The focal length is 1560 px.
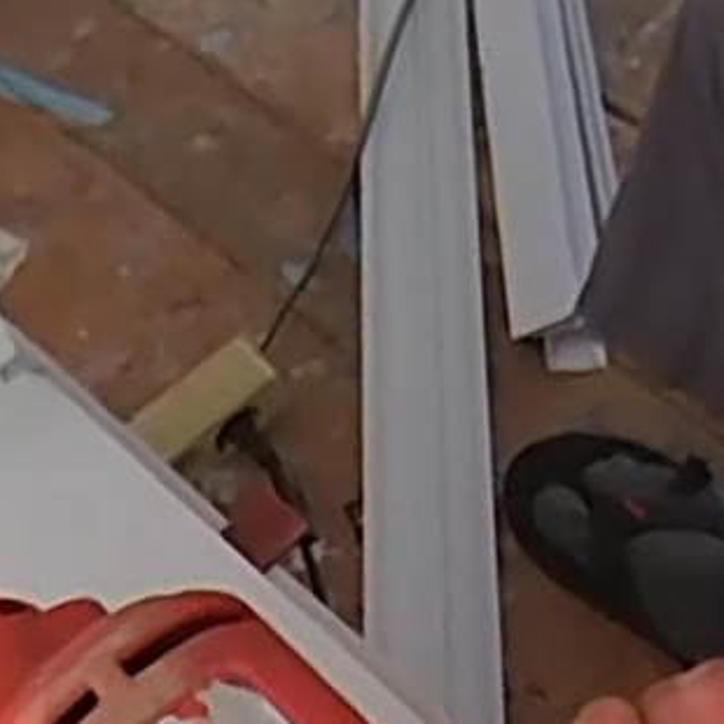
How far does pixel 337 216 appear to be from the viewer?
114.3 cm

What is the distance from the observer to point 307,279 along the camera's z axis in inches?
43.54

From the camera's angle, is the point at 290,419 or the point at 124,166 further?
the point at 124,166

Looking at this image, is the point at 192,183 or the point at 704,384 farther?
the point at 192,183

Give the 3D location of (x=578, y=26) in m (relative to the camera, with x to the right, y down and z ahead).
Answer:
(0.171, -0.265, 1.232)

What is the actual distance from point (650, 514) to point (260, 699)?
68.8 cm

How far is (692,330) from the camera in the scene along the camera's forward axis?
76.1cm

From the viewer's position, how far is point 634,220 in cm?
77.7

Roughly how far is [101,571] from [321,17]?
35.31 inches

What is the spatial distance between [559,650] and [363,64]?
19.27 inches

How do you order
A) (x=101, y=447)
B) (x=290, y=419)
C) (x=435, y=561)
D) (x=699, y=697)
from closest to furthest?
(x=699, y=697), (x=101, y=447), (x=435, y=561), (x=290, y=419)

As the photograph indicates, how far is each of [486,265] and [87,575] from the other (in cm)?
68.5

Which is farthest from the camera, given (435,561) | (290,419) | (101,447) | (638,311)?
(290,419)

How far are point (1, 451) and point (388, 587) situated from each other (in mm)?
513

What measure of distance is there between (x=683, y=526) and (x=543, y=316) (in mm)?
188

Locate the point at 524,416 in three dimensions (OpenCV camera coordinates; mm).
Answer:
(107, 36, 1027)

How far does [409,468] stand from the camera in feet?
3.268

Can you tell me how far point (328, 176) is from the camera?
1.163 meters

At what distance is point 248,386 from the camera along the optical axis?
100.5 cm

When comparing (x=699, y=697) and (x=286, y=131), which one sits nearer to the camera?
(x=699, y=697)

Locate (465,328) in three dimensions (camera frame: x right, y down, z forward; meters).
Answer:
(0.071, -0.023, 1.068)

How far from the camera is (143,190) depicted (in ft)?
3.903

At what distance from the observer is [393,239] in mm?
1114
